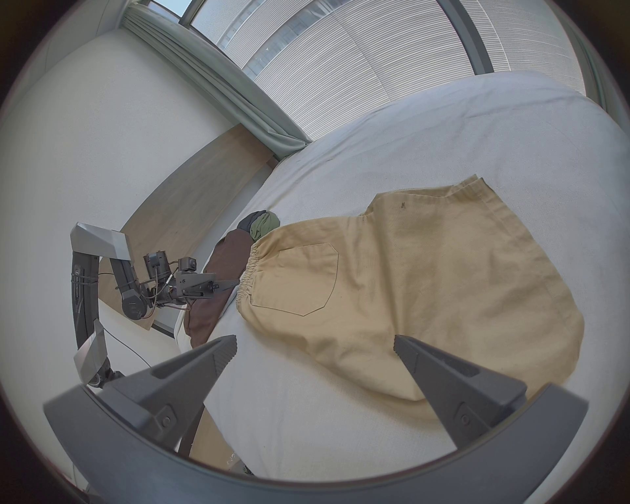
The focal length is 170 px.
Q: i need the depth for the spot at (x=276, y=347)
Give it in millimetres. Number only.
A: 244
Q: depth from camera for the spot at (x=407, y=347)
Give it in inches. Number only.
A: 2.9
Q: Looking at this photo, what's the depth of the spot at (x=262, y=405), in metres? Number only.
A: 0.189
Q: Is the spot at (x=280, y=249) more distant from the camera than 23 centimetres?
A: Yes.
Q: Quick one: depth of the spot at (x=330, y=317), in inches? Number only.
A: 7.7
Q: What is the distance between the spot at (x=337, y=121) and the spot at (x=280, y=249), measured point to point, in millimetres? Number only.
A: 1178
